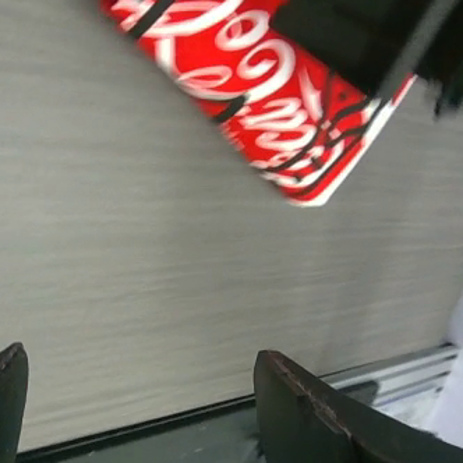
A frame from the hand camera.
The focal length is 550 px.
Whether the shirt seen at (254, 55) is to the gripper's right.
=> yes
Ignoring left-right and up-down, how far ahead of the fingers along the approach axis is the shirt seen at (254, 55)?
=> ~8.8 in
